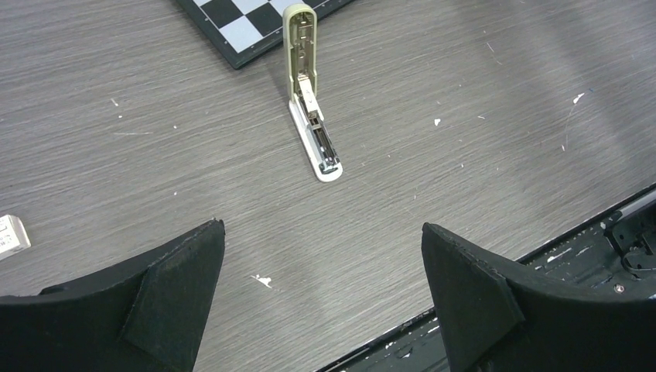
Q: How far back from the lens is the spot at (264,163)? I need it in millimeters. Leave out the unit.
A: 364
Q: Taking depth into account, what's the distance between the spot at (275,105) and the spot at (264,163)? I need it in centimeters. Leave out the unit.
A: 7.1
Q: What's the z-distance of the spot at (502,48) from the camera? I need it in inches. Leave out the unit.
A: 18.4
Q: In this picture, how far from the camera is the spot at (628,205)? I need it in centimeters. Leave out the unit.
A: 44.6
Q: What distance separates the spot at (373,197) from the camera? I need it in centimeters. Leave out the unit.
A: 37.8
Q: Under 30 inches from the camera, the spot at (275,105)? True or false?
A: True
